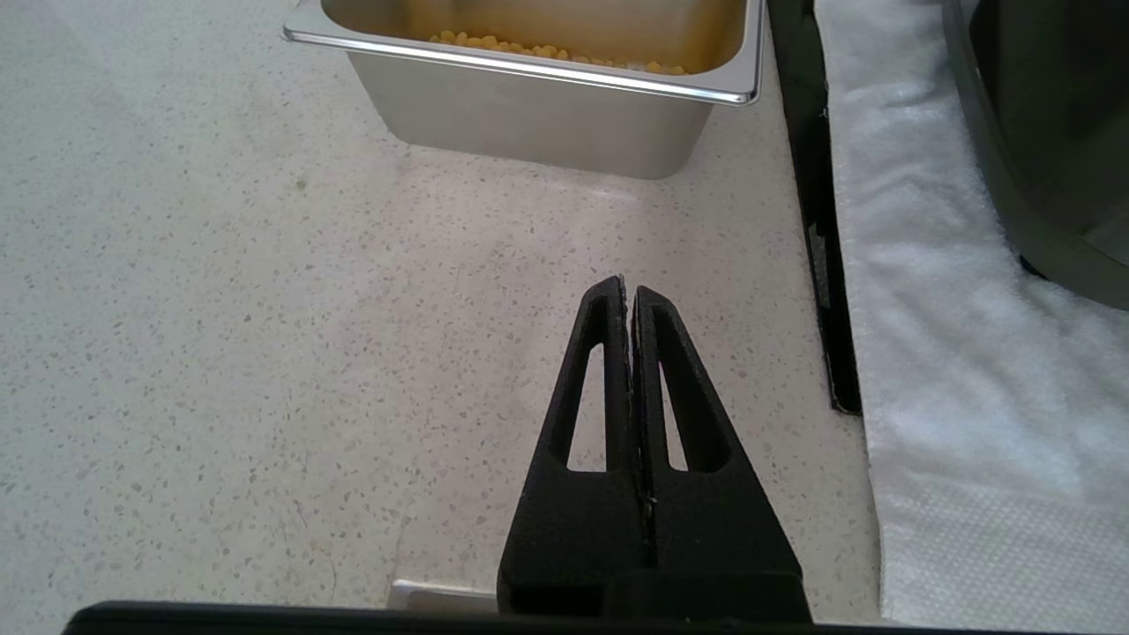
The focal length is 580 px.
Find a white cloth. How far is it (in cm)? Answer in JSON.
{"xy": [993, 355], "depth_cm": 27.4}
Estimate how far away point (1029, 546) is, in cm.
24.0
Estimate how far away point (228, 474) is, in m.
0.26
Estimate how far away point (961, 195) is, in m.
0.31
